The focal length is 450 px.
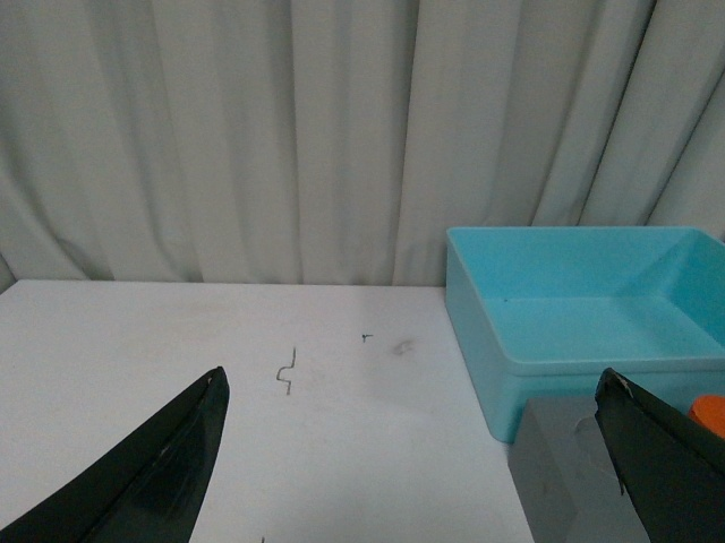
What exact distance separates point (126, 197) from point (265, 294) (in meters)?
0.203

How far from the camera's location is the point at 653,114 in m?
0.478

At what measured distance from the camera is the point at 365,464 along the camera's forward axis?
1.259ft

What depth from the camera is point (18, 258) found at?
599 mm

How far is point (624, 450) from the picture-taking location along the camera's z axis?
0.294ft

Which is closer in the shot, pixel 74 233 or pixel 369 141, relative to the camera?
pixel 369 141

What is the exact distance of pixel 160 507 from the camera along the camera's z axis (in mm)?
73

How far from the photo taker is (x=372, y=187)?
20.85 inches

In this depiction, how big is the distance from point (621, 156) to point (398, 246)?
27.4 centimetres

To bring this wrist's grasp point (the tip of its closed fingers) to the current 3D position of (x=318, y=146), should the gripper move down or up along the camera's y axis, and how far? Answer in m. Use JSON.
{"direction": "up", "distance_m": 0.166}

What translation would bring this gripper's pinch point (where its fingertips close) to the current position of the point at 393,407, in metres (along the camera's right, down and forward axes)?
(0.022, 0.104, 0.335)

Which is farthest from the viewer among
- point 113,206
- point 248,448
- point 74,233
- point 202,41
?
point 74,233

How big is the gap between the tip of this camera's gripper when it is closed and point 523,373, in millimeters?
273

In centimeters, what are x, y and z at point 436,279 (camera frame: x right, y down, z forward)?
(10.1, 0.2, 61.1)

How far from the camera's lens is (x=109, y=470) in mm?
69

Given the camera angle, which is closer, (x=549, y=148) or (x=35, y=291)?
(x=549, y=148)

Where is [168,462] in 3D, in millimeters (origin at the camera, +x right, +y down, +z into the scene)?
(-32, 31, 74)

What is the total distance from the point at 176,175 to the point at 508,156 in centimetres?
38.8

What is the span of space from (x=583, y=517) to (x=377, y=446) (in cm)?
17.9

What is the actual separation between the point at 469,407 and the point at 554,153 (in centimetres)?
30.3

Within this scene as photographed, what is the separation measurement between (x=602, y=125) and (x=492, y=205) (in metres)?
0.144

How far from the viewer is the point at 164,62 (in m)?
0.442

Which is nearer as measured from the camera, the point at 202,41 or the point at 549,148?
the point at 202,41

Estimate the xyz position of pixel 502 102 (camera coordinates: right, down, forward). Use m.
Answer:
(0.148, -0.185, 0.473)

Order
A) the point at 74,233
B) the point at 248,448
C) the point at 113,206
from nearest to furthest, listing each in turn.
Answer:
the point at 248,448 → the point at 113,206 → the point at 74,233

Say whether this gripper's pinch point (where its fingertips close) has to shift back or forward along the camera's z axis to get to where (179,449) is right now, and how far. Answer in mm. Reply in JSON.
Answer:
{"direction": "back", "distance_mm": 24}

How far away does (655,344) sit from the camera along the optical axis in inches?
20.38
